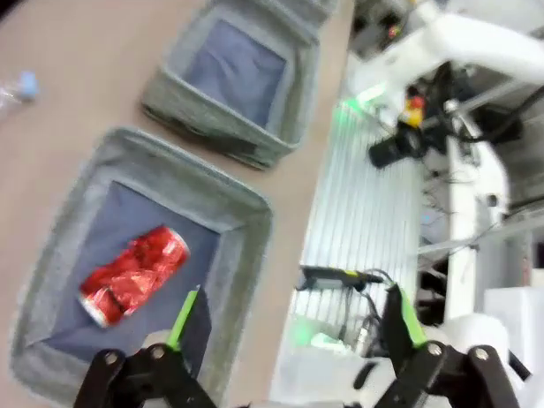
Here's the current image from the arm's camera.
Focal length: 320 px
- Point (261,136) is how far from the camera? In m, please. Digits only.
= 0.397
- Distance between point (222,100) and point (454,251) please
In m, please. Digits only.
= 0.749
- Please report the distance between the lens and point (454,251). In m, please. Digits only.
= 0.810
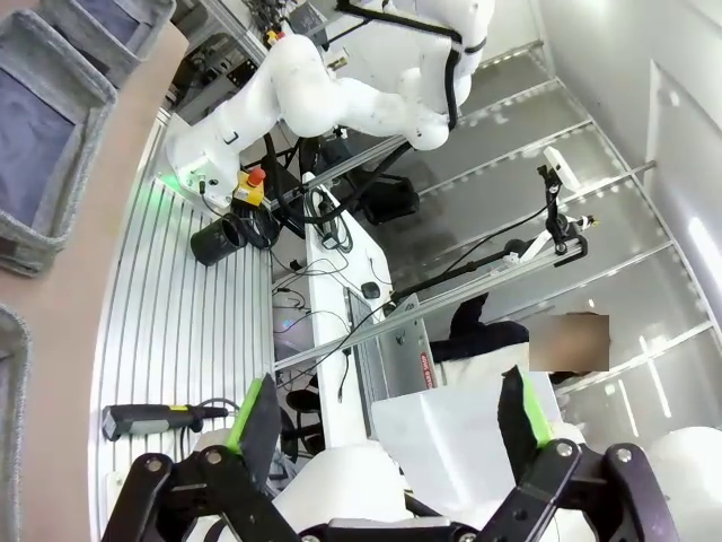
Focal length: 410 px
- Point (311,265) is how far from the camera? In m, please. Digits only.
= 1.074
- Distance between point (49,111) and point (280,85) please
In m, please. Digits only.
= 0.441
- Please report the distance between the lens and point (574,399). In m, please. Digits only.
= 2.270
